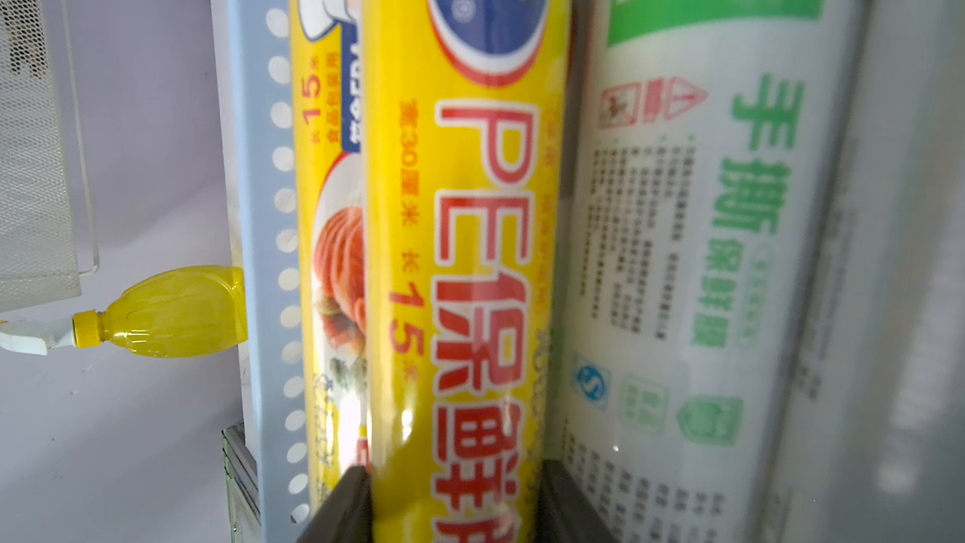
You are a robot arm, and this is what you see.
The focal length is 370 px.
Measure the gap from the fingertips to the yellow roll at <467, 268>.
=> ~6.0 centimetres.
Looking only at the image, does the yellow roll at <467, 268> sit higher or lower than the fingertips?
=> Higher.
